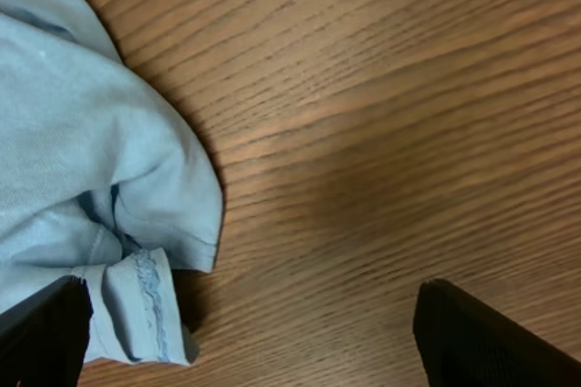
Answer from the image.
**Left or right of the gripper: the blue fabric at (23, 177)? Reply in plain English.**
With respect to the fingers, the blue fabric is located on the left.

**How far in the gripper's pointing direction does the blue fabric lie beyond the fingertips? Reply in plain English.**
Projected onto the approach axis, the distance from the fingertips to the blue fabric comes to 108 millimeters.

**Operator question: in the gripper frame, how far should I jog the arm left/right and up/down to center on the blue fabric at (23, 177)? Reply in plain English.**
In the tool frame, pointing the fingers straight at the blue fabric at (23, 177) calls for a shift of 107 millimeters left and 31 millimeters down.

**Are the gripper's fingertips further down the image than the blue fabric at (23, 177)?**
Yes.

